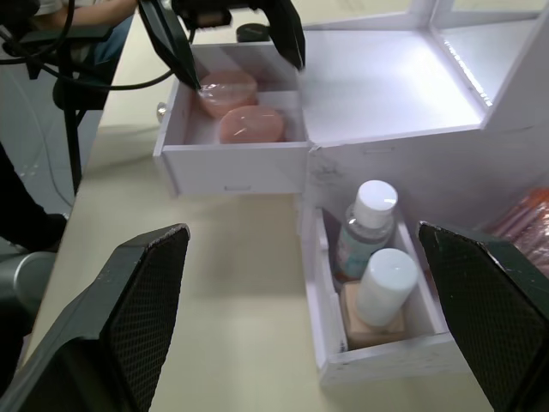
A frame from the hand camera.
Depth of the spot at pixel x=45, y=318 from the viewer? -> Maybe 27.3 cm.
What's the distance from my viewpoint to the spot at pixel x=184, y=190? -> It's 25.8 cm away.
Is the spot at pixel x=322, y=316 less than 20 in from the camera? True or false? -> True.
